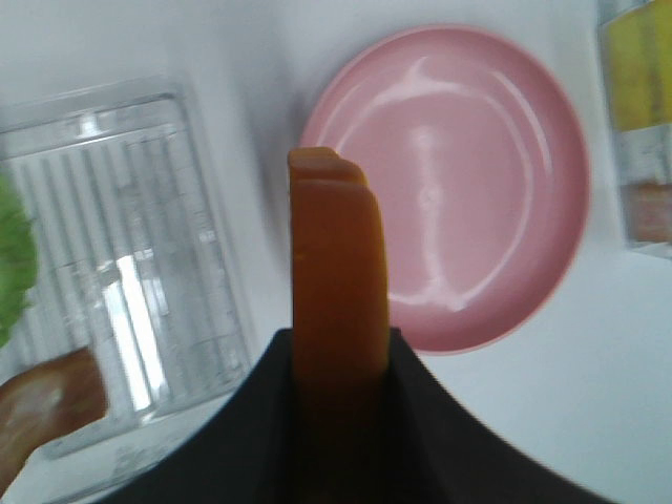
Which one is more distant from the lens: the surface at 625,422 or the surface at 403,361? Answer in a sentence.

Comparing the surface at 403,361 and the surface at 625,422, the more distant object is the surface at 625,422.

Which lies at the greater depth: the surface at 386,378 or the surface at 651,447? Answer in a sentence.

Between the surface at 651,447 and the surface at 386,378, the one that lies farther from the camera is the surface at 651,447.

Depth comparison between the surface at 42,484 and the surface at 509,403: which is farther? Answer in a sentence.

Depth comparison of the surface at 42,484 and the surface at 509,403: the farther is the surface at 509,403.

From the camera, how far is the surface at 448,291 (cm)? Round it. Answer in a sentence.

From the lens, the surface at 448,291 is about 36 cm away.

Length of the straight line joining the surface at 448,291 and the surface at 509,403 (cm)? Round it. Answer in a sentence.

The straight-line distance between the surface at 448,291 and the surface at 509,403 is 10 cm.

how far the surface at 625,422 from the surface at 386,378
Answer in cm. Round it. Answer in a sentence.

The surface at 625,422 and the surface at 386,378 sit about 41 cm from each other.

